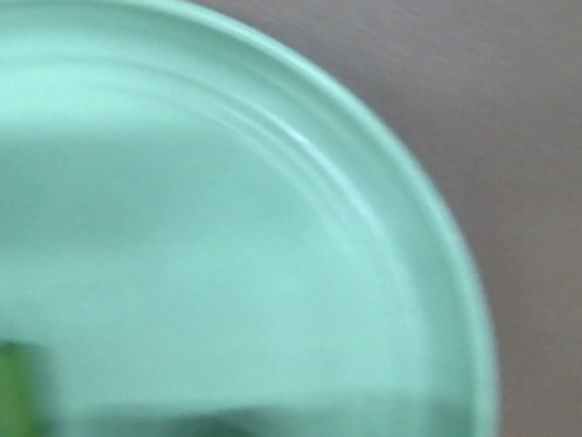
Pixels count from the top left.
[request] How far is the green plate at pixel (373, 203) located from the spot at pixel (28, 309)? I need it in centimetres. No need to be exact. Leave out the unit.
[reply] 9
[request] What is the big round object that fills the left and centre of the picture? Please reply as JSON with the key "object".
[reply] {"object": "plate"}
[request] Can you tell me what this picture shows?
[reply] It is a blurry close-up of part of a pale green plate on a brownish-grey surface, with a bit of something bright green at the lower left edge.
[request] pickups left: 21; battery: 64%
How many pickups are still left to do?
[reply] 21 pickups
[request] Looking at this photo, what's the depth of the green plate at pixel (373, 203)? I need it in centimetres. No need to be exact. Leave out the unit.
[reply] 16
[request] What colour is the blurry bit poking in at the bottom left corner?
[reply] It is bright green.
